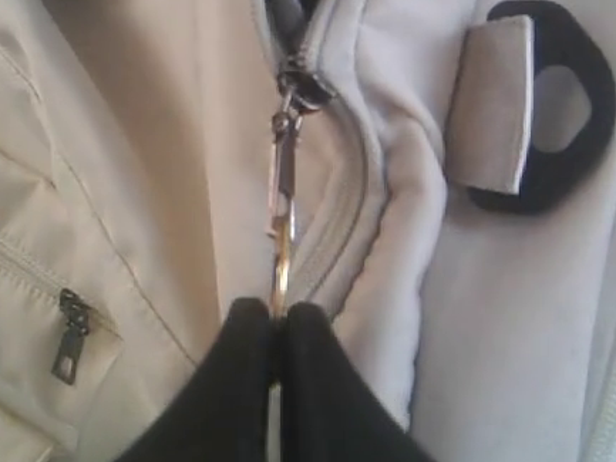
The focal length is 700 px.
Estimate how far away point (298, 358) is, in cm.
9.6
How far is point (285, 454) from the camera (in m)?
0.098
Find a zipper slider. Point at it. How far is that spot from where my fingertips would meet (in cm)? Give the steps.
Where the fingertips would meet: pixel (275, 357), depth ≈ 12.0 cm
Zipper slider: pixel (76, 310), depth ≈ 27.6 cm
Forward = object depth − fingertip depth = 27.6 − 12.0 = 15.6 cm
Right of the fingertips ≈ -7.9 cm
Down from the fingertips ≈ 2.3 cm
Distance = √(forward² + right² + down²) = √(15.6² + (-7.9)² + 2.3²) = 17.6 cm
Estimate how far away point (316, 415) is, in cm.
8.2
